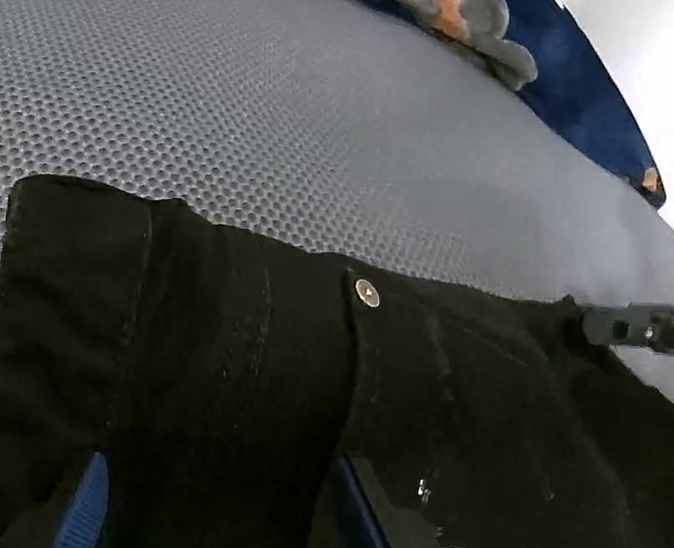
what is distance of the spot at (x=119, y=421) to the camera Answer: 9.9 centimeters
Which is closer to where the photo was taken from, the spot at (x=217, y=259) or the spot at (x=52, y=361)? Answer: The spot at (x=52, y=361)
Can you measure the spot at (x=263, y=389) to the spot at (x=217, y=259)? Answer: 3.6 centimeters
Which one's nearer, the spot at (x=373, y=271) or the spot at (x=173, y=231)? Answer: The spot at (x=173, y=231)
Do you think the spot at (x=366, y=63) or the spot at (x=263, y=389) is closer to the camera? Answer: The spot at (x=263, y=389)
